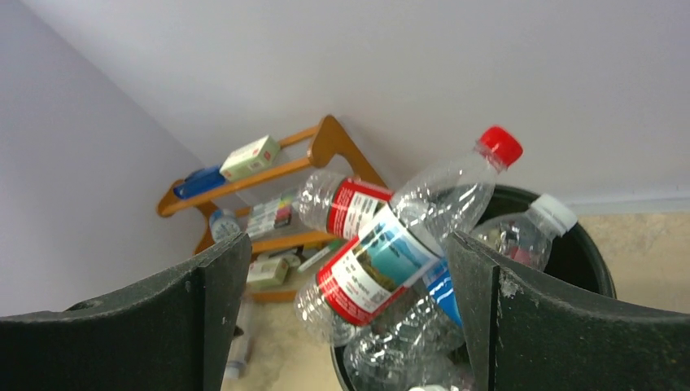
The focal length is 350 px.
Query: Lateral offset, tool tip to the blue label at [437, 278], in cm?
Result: 6.9 cm right
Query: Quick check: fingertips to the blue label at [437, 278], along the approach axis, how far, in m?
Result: about 0.043 m
